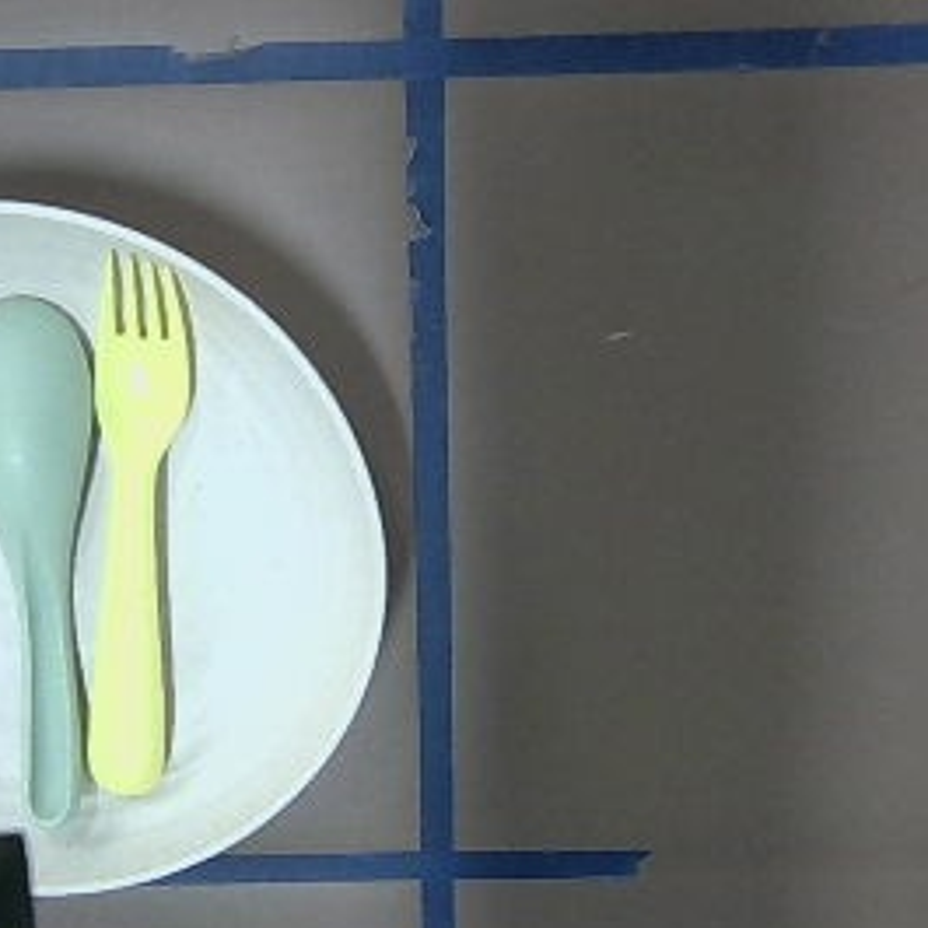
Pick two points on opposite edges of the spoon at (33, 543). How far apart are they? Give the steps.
Actual span ~ 15.2 cm
Endpoints: (17, 298), (52, 825)
Span in the image = sqrt((52 - 17)**2 + (825 - 298)**2) = 528 px
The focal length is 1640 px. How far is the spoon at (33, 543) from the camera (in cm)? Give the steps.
Distance = focal length * actual span / span in the image = 1640 * 15.2 / 528 = 47.2 cm
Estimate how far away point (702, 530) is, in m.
0.457
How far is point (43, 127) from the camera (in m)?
0.424
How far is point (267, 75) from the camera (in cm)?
41.8
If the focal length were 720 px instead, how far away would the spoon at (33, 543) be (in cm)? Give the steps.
Distance = focal length * actual span / span in the image = 720 * 15.2 / 528 = 20.7 cm
